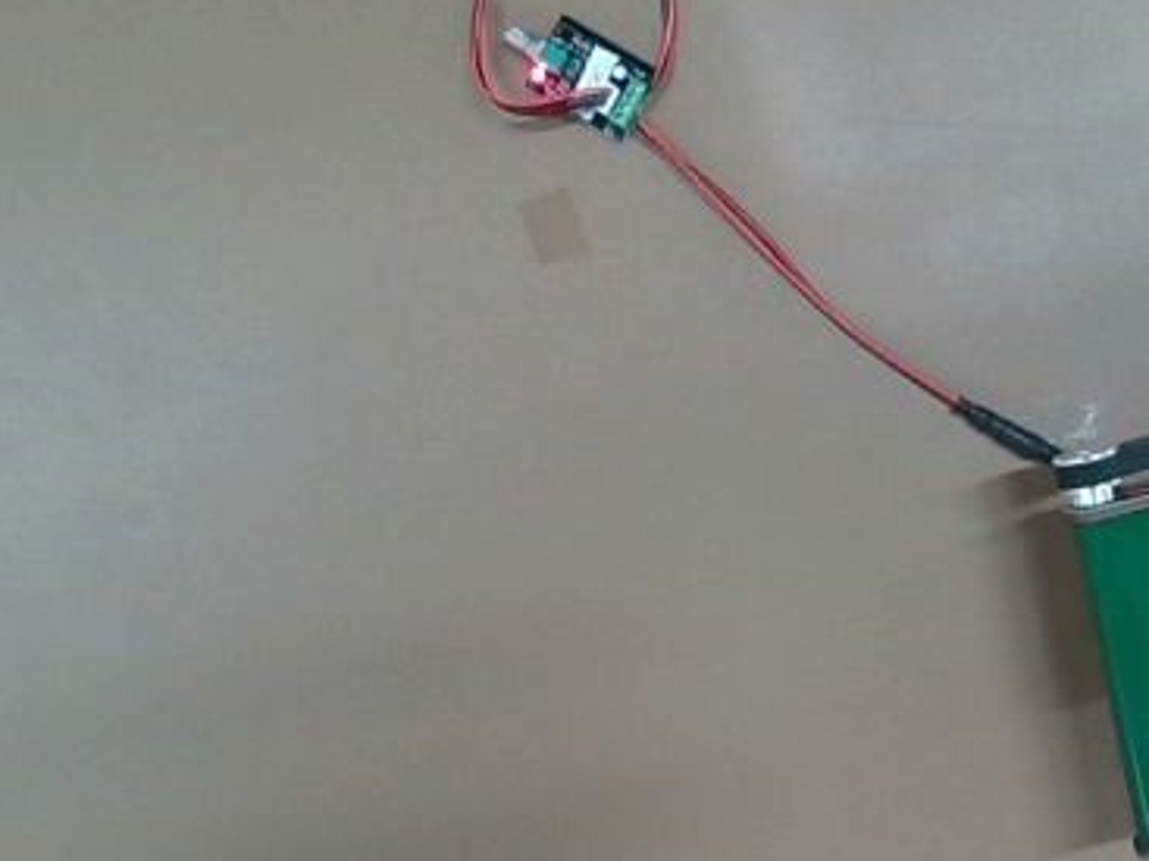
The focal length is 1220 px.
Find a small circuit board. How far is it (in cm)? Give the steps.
Pixel: (577, 61)
Endpoints: (513, 31), (639, 107)
Span in the image = √((639 - 513)² + (107 - 31)²) = 147 px
Actual span ≈ 6.4 cm
Distance = focal length · actual span / span in the image = 1220 · 6.4 / 147 = 53.1 cm
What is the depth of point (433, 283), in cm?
54.8
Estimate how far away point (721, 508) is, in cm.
56.6
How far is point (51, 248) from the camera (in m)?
0.54
